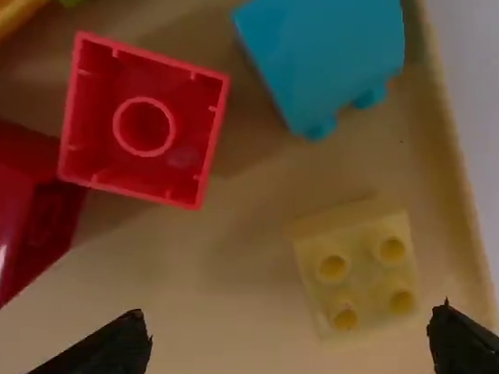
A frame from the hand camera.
Compared with the dark red block at (19,214), which side edge of the frame is the pale yellow block at (359,273) farther from, right or left? Format: JSON Answer: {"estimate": "left"}
If the bright blue block at (321,48) were shoved straight toward the dark red block at (19,214), which way would it slide in the camera's view, left or right? Format: JSON Answer: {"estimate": "left"}
If the image were rotated by two quarter turns, would the pale yellow block at (359,273) sit on the left or right? Format: JSON Answer: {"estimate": "left"}
